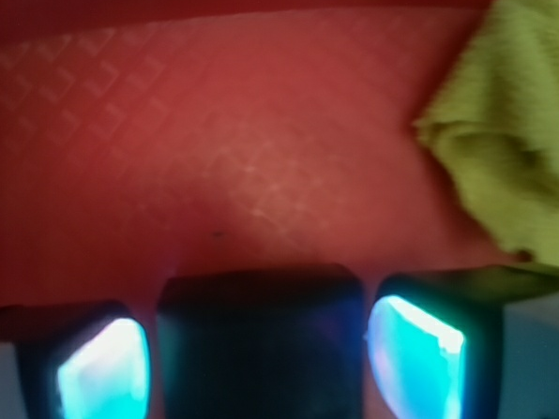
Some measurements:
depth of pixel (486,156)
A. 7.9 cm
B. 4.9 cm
A
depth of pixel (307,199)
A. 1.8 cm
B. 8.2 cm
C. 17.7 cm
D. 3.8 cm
B
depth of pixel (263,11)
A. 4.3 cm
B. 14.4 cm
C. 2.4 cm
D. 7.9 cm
D
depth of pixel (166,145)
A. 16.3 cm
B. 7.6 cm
B
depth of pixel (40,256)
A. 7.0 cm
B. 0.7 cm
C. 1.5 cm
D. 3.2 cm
A
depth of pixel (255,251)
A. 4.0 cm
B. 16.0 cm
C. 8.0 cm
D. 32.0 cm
C
